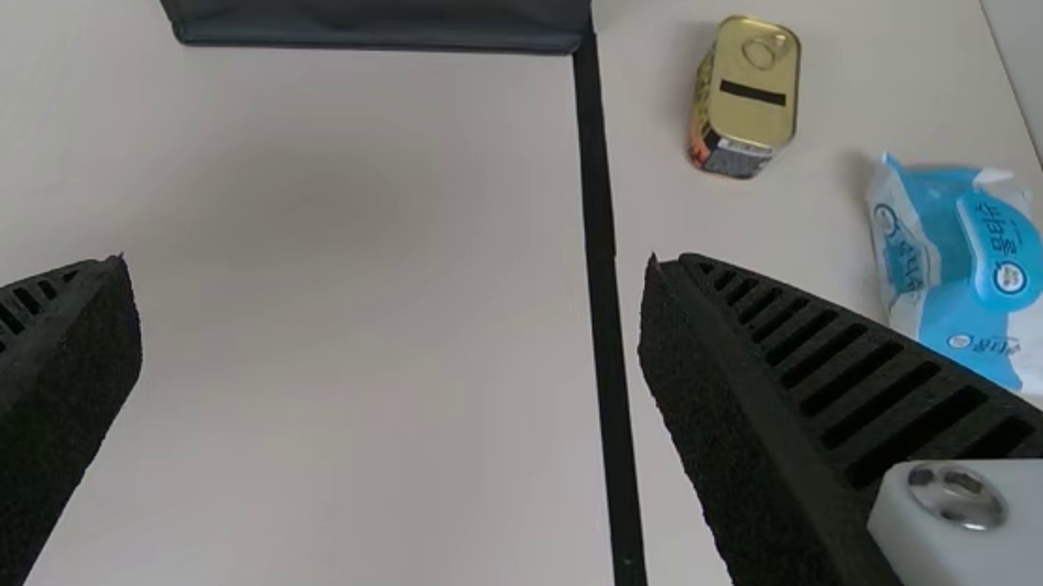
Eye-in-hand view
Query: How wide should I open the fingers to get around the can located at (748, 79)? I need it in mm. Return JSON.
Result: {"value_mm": 62}
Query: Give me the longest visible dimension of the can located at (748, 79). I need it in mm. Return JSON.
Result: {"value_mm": 109}
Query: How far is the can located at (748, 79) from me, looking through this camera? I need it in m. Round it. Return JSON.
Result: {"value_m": 0.47}
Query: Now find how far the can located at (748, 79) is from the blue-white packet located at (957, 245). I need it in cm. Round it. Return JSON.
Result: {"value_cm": 15}
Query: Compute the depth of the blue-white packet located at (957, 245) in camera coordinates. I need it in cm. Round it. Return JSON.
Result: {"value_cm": 42}
